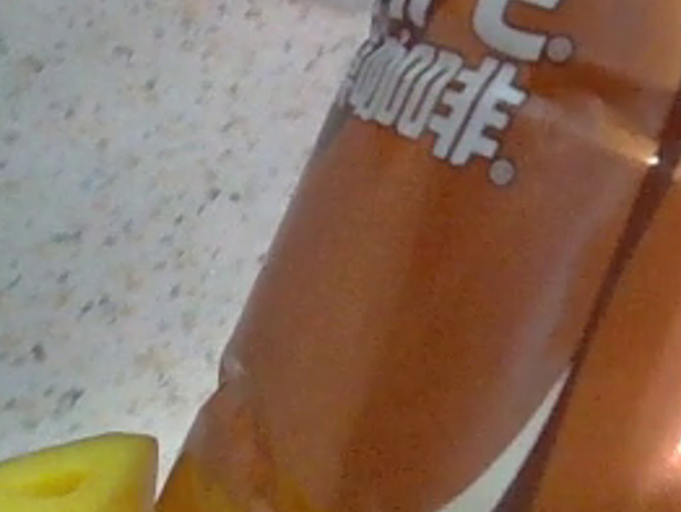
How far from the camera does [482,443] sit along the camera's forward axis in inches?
2.51

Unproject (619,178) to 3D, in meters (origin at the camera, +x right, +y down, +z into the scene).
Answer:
(0.017, -0.005, 0.061)

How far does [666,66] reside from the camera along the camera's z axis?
6.1 centimetres

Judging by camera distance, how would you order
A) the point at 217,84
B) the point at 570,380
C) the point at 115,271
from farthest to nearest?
the point at 217,84 → the point at 115,271 → the point at 570,380

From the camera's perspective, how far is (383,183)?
0.071 meters

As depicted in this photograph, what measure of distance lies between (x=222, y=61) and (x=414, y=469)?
0.216m

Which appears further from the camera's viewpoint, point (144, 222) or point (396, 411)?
point (144, 222)

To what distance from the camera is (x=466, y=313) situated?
0.213ft

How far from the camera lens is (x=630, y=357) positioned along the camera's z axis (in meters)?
0.061

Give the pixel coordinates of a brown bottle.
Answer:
[664,141]

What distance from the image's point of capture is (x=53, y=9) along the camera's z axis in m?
0.251

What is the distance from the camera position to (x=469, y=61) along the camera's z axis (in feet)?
0.224

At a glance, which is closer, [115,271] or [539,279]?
[539,279]

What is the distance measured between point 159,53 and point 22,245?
0.061 metres

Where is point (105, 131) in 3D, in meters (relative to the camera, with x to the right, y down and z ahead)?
(-0.056, -0.030, 0.248)

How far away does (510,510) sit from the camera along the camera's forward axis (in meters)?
0.063
